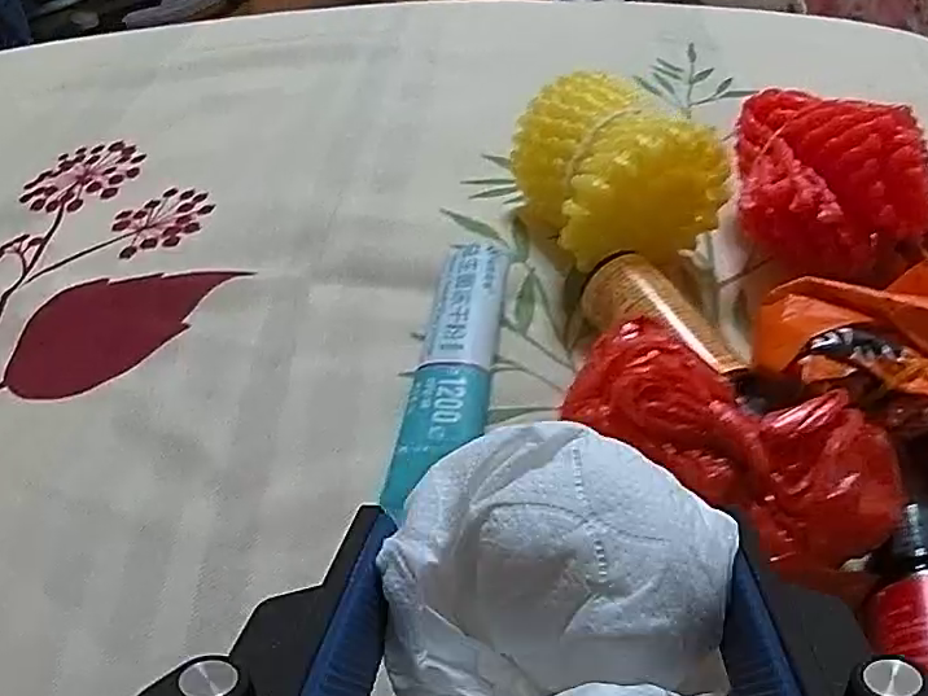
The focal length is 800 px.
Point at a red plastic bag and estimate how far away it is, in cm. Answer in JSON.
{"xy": [735, 441], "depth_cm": 15.0}
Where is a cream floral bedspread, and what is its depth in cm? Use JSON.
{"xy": [61, 220], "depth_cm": 26.5}
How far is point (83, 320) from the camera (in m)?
0.224
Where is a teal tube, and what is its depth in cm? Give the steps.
Pixel: (452, 376)
Endpoints: (412, 377), (490, 398)
Span in pixels = sqrt((490 - 412)^2 + (398 - 377)^2) = 81 px
Physical span ≈ 2.1 cm
Distance = focal length * physical span / span in pixels = 800 * 2.1 / 81 = 20.7 cm
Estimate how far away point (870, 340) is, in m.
0.178
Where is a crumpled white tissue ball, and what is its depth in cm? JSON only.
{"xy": [560, 603], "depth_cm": 9.4}
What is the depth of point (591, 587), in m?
0.093
